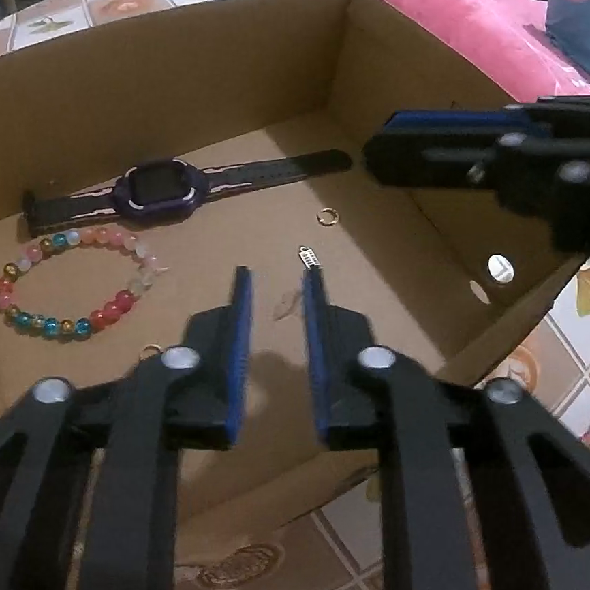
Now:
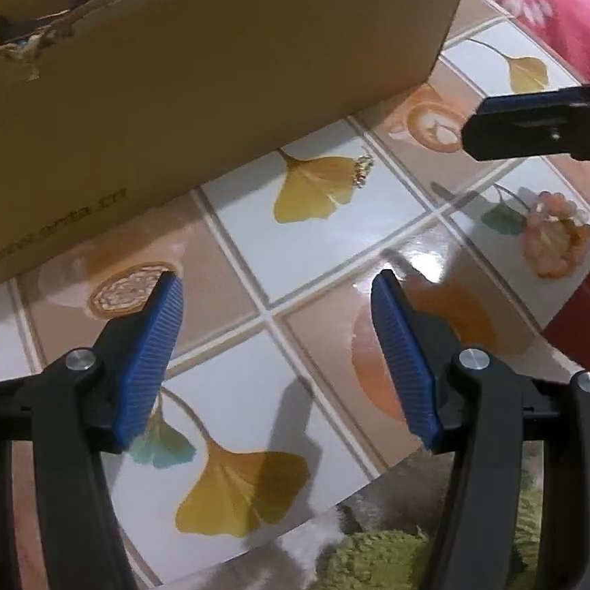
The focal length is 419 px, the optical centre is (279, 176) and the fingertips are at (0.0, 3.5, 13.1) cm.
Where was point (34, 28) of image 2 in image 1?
[69, 214]
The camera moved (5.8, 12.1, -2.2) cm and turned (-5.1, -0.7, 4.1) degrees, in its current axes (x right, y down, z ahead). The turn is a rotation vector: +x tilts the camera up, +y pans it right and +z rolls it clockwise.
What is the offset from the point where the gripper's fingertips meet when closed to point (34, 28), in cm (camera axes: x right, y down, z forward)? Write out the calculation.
Same point in image 1: (69, 214)
Lens distortion: too large to triangulate
Depth ≈ 26.0 cm
Right of the camera ≈ -18.3 cm
Down from the camera ≈ -11.1 cm
Offset = (right, down, depth) − fingertips = (-18.3, -11.1, 26.0) − (0.0, 3.5, 13.1) = (-18.3, -14.6, 12.9) cm
Is that point where the fingertips would close? no
